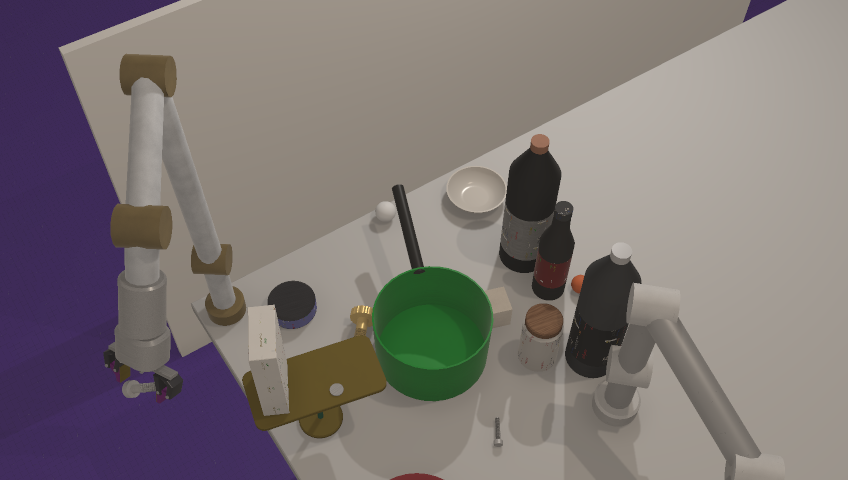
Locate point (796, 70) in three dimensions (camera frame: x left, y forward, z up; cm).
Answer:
(-82.0, 207.2, 37.3)

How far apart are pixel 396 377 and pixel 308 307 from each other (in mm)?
214

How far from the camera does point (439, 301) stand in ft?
5.523

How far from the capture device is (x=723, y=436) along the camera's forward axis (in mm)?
1258

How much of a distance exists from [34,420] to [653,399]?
1464 mm

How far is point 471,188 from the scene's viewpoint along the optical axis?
1856 mm

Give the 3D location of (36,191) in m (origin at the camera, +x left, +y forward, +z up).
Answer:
(1.089, 2.644, 0.136)

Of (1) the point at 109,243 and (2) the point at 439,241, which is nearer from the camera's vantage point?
(2) the point at 439,241

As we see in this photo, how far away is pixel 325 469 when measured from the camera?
150.8 centimetres

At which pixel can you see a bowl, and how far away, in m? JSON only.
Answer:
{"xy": [476, 189], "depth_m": 1.855}

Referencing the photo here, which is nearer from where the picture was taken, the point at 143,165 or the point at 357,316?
the point at 143,165

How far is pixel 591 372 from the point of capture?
1.595 meters

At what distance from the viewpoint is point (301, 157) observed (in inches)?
81.25

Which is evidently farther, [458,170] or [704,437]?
[458,170]

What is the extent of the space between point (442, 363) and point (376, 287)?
0.652ft

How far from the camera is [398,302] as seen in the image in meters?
1.652

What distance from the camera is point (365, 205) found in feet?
7.654

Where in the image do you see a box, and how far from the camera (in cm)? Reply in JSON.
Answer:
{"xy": [268, 360], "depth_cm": 128.9}

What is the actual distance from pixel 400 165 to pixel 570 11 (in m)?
0.552
